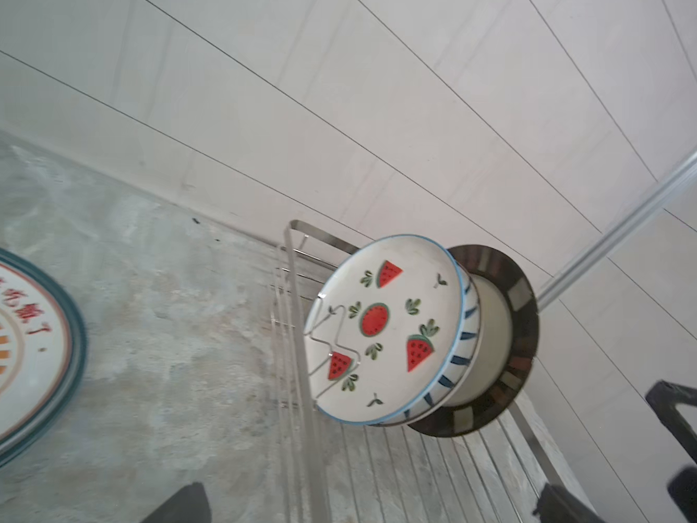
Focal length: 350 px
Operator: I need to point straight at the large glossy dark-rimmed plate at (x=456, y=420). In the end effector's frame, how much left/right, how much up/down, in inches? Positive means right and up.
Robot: (3.8, -7.6)
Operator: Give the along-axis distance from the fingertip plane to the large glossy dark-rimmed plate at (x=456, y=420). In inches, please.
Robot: 8.9
